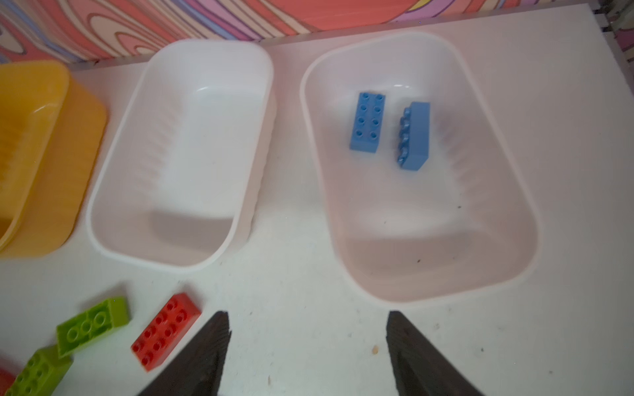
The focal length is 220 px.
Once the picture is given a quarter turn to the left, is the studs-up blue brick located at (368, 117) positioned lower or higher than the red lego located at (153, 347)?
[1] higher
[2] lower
1
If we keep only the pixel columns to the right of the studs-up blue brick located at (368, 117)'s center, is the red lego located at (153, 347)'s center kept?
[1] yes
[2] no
2
